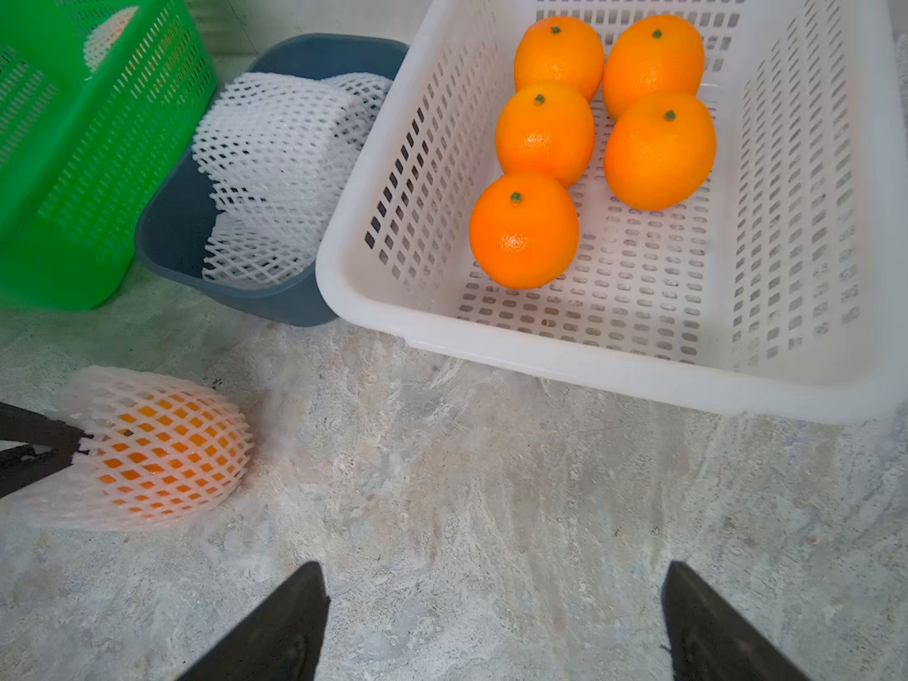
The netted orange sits 22.4 centimetres from the gripper's fingertips.
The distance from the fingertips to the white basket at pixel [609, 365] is 9.7 centimetres.
